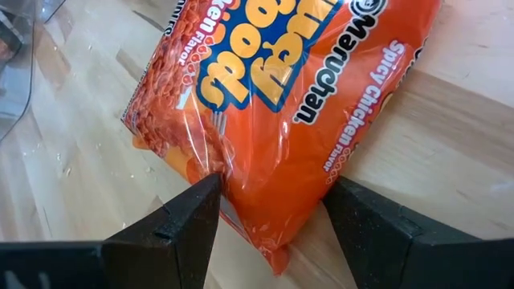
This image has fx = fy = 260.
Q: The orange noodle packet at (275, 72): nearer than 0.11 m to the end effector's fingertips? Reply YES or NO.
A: YES
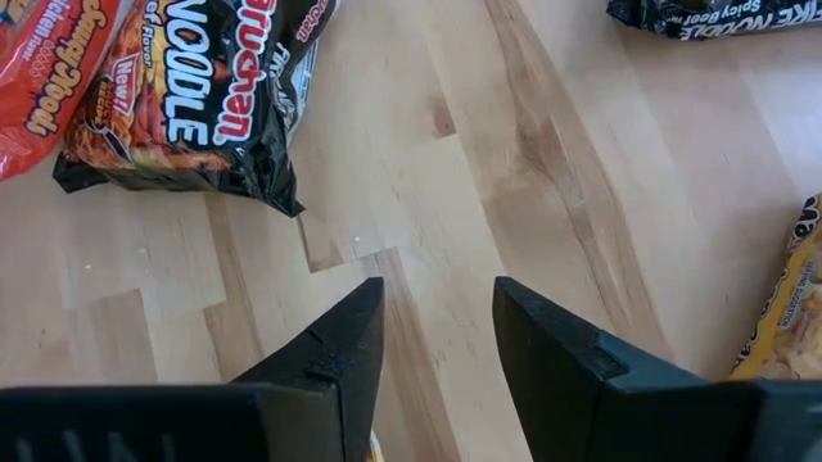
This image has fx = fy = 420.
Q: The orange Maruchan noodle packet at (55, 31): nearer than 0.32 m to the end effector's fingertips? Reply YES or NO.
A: YES
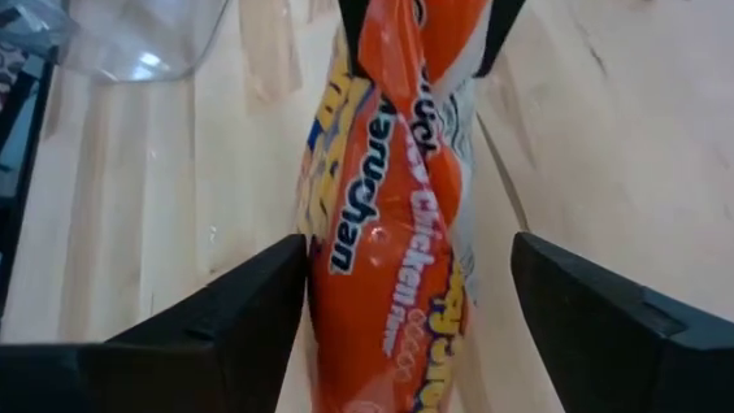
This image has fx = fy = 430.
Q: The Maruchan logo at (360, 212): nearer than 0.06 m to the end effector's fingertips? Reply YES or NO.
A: YES
